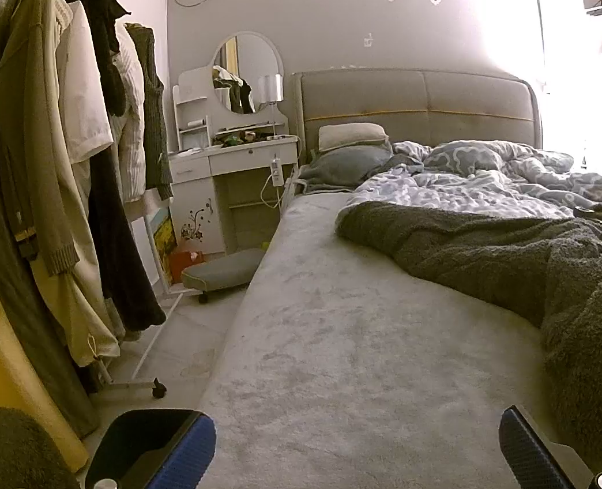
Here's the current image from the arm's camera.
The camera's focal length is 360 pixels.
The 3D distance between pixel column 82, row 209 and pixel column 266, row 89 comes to 56.2 inches.
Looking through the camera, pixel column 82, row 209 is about 28.0 inches away.
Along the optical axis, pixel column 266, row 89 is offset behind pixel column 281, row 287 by 48.7 inches.
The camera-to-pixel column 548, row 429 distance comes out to 9.3 inches.
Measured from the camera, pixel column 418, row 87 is 73.6 inches away.
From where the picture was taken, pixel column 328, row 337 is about 17.9 inches away.
